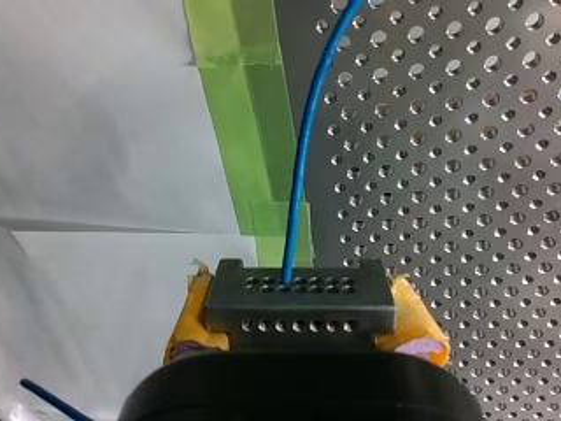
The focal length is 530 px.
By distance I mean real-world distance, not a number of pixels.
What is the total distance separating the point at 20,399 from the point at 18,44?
395 millimetres

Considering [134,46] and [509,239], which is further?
[509,239]

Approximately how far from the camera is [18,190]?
0.398 m

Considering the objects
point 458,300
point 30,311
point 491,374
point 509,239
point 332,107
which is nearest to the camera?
point 332,107

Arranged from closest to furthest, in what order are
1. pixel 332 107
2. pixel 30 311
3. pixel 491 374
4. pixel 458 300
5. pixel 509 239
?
1. pixel 332 107
2. pixel 509 239
3. pixel 458 300
4. pixel 491 374
5. pixel 30 311

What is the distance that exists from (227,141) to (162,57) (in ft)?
0.205

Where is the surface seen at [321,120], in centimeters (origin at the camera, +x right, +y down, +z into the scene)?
(2.5, -5.5, 32.1)

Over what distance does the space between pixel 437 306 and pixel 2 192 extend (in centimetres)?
33.4

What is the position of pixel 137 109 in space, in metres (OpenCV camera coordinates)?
(-0.090, -0.064, 0.339)

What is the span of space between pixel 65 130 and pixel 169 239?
102 mm

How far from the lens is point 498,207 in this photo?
336mm

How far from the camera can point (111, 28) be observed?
315mm

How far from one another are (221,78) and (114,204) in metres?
0.131

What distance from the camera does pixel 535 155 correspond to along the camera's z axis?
12.32 inches

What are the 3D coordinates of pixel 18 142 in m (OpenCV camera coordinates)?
(-0.181, -0.047, 0.373)

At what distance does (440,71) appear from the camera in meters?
0.296

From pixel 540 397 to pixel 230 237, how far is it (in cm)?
28.1

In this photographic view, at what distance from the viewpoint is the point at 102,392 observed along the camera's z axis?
52.7 cm

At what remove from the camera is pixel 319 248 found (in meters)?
0.371

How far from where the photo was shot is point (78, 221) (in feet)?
1.318

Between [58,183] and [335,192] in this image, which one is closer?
[335,192]

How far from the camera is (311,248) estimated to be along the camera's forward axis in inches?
14.64

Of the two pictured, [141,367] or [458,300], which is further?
[141,367]
